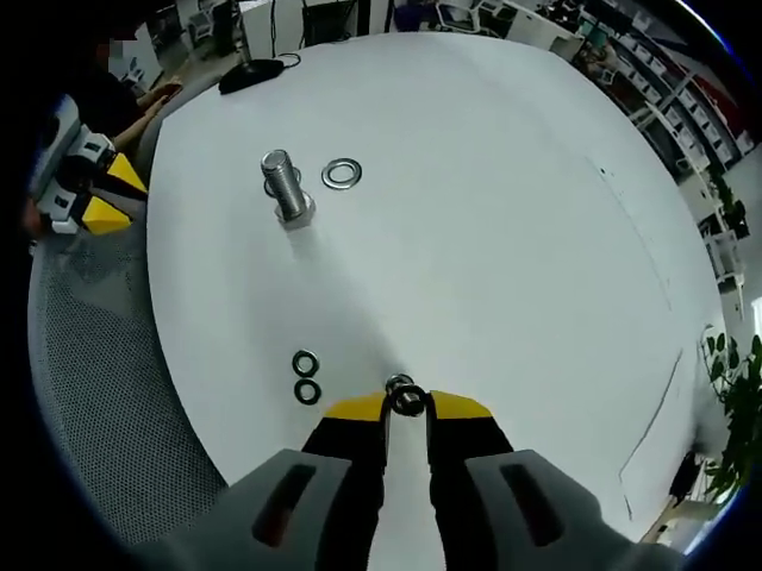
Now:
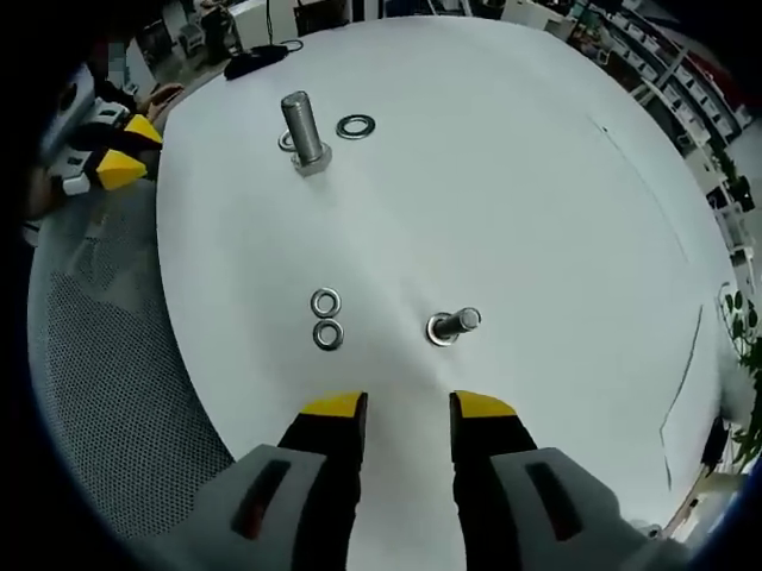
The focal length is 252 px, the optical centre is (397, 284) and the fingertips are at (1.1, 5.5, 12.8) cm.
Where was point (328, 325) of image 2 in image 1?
[308, 383]
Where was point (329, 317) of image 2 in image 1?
[309, 375]
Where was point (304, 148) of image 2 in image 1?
[287, 203]
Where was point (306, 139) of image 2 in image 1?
[289, 197]
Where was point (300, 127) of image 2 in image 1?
[282, 187]
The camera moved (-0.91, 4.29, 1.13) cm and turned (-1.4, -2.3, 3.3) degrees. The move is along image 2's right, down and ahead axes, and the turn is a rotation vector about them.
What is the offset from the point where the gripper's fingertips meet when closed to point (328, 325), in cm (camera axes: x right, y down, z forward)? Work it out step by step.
In image 1: (308, 383)
Lens distortion: too large to triangulate
Estimated depth ~ 15.2 cm
Right of the camera ~ -4.3 cm
Down from the camera ~ 2.6 cm
Offset = (right, down, depth) - fingertips = (-4.3, 2.6, 15.2) - (1.1, 5.5, 12.8) = (-5.4, -2.9, 2.4) cm
Between the fingers? no
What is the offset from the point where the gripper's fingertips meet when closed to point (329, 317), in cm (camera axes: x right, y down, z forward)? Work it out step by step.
In image 1: (309, 375)
Lens distortion: too large to triangulate
Estimated depth ~ 15.3 cm
Right of the camera ~ -4.3 cm
Down from the camera ~ 2.1 cm
Offset = (right, down, depth) - fingertips = (-4.3, 2.1, 15.3) - (1.1, 5.5, 12.8) = (-5.4, -3.4, 2.5) cm
Between the fingers? no
